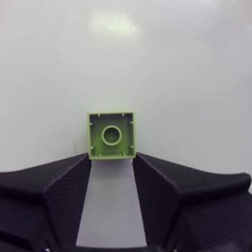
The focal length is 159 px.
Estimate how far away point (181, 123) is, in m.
0.128
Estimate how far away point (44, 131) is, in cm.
12.3
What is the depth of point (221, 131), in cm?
12.9
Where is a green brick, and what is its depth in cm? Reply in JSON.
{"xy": [112, 136], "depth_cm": 10.8}
